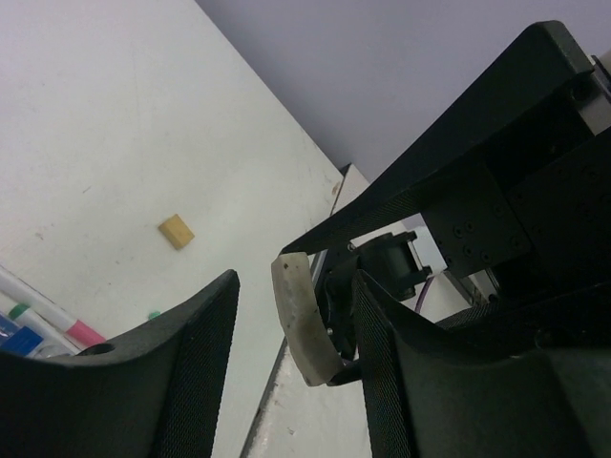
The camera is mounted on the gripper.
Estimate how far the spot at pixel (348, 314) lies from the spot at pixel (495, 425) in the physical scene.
19.8 in

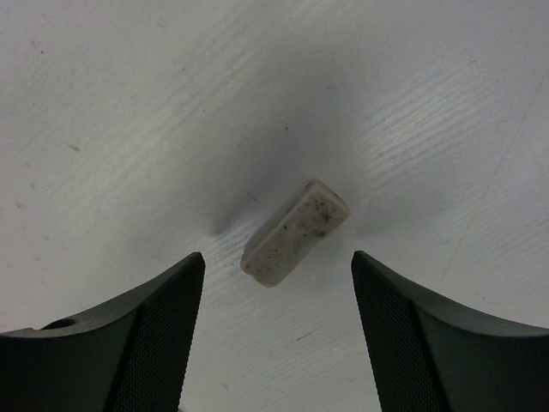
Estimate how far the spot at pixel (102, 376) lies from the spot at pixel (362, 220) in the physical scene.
4.7 in

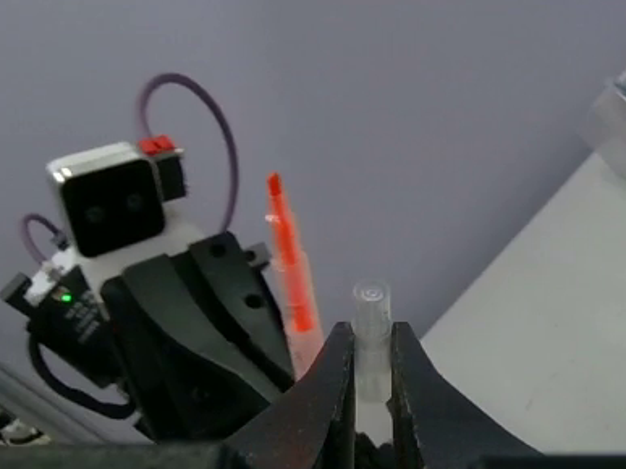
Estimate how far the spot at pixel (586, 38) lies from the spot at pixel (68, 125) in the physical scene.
25.7 in

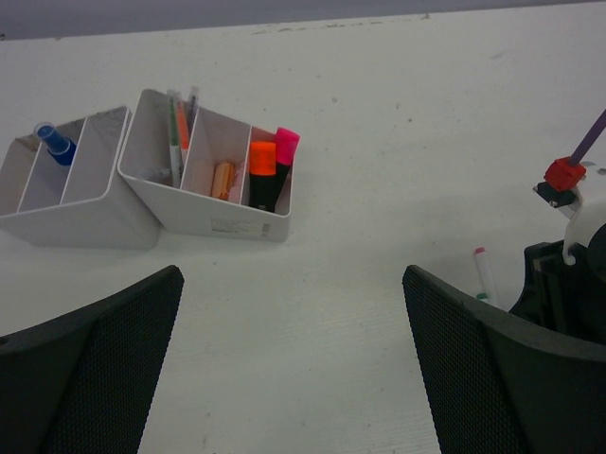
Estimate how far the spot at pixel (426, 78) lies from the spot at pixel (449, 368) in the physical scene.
20.7 in

